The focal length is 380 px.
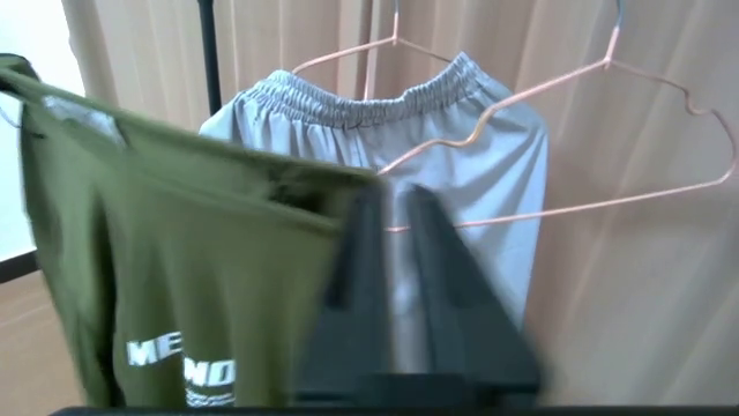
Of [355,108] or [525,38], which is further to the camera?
[525,38]

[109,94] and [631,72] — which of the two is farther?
[109,94]

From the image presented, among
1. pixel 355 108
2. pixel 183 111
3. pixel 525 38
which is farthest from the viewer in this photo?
pixel 183 111

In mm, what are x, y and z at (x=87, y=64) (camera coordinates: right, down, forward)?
(-796, -411, 1046)

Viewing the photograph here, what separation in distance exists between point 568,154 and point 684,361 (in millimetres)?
371

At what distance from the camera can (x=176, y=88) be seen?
0.905 metres

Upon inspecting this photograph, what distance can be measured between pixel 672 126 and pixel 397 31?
40.2cm

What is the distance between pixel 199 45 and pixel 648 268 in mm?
940

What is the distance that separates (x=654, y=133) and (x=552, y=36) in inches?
7.23

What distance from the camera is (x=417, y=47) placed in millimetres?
591

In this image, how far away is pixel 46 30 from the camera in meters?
1.078

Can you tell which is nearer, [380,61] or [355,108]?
[355,108]

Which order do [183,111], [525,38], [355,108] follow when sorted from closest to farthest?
[355,108]
[525,38]
[183,111]

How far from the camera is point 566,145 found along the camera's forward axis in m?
0.549

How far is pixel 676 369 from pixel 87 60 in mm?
1509

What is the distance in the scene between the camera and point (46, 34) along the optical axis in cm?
108.7

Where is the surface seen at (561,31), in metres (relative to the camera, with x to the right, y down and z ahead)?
(0.251, -0.233, 0.489)

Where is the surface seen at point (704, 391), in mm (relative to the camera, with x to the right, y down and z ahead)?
(513, 277, 574)

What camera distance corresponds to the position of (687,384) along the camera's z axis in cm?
58.8

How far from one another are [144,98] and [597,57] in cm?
102.4

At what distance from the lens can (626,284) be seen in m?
0.581

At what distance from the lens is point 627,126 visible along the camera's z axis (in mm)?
501

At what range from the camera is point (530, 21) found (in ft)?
1.632
